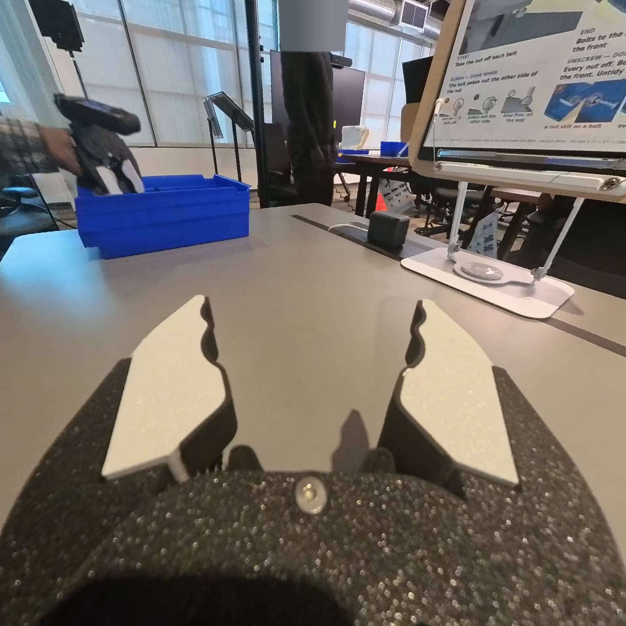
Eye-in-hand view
Operator: Seen from the camera, which is farther off, the spot at 553,216 or the spot at 601,157?
Robot: spot at 553,216
Operator: Quick one: depth of the spot at 507,358 (centimeters)?
Robot: 27.6
Operator: How far is the spot at 552,385 away from the spot at 177,391 (centimeters)?
Robot: 31.8
Operator: Work out how far the spot at 239,302 is from the camera's viewpoint. [centimeters]
Robot: 35.1
Operator: I want to know how far the spot at 552,385 is from the camera. [centimeters]
Robot: 24.6
Operator: How far does the spot at 553,216 sit from the spot at 601,157 (centimeters)?
Robot: 85.1
Operator: Let me check the distance from the spot at 239,302 to the spot at 507,358. [centimeters]
Robot: 31.7
